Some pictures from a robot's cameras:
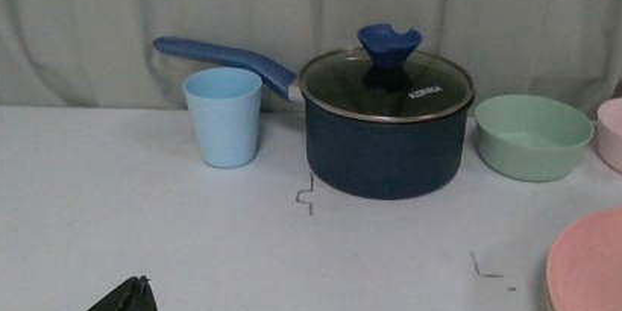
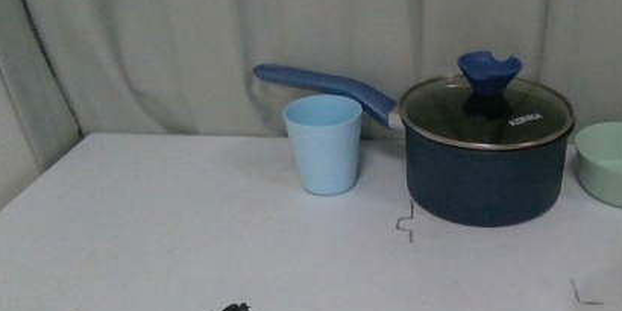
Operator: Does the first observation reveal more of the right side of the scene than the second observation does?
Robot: yes
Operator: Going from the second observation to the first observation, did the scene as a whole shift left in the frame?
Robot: yes
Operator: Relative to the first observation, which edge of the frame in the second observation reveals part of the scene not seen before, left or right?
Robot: left
